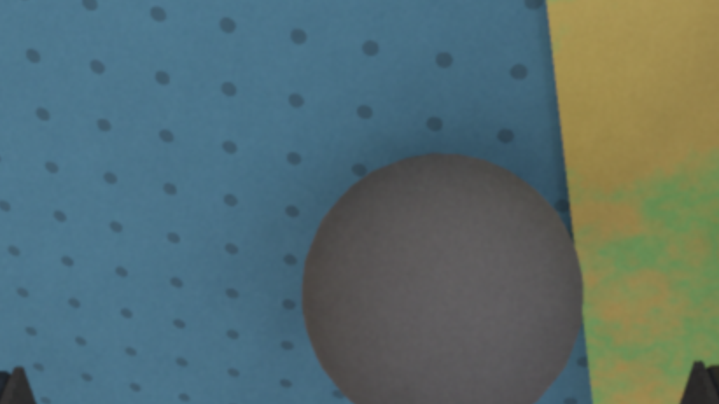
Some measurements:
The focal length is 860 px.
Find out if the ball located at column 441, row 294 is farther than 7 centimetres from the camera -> yes
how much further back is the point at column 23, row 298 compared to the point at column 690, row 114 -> 5.7 centimetres
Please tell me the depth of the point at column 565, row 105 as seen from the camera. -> 13.4 centimetres
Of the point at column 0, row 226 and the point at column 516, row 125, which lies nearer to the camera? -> the point at column 516, row 125
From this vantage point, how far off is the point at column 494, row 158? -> 14.4 centimetres
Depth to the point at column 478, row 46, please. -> 13.3 centimetres
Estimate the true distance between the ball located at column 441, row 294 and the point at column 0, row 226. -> 10.6 centimetres
